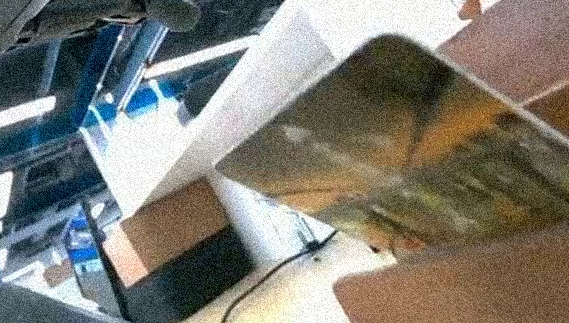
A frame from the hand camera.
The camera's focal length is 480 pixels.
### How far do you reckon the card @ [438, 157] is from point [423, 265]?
3.5 centimetres

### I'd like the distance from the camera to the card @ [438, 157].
7.0 centimetres

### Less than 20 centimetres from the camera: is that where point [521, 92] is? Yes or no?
yes

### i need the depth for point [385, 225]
9.5 centimetres

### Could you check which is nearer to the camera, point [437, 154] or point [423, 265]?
point [437, 154]

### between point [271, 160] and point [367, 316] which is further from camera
point [367, 316]

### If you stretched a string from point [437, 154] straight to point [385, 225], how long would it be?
3.0 centimetres

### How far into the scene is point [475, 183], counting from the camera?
7.3 centimetres

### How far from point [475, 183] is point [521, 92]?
10.4 centimetres

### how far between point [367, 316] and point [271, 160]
5.7 centimetres

